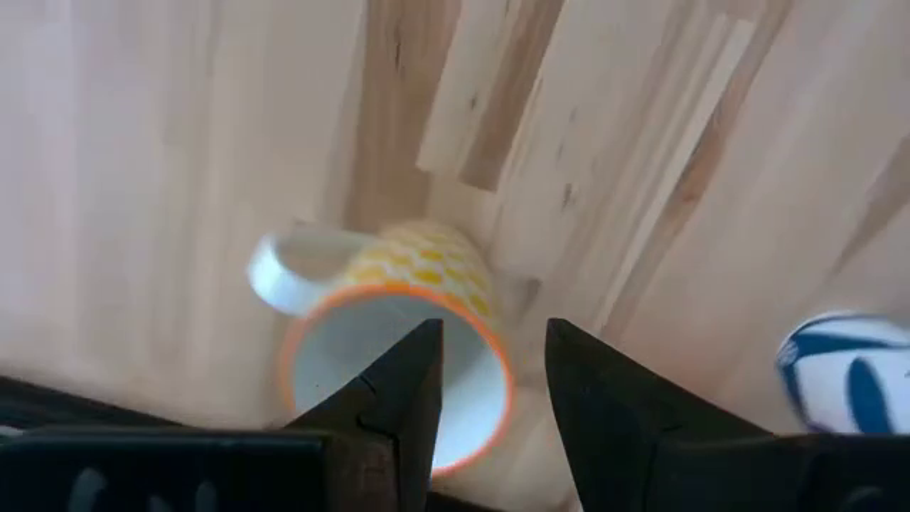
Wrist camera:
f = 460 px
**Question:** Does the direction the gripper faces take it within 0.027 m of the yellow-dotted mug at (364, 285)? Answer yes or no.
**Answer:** No

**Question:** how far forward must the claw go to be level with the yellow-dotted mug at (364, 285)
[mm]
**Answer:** Approx. 46 mm

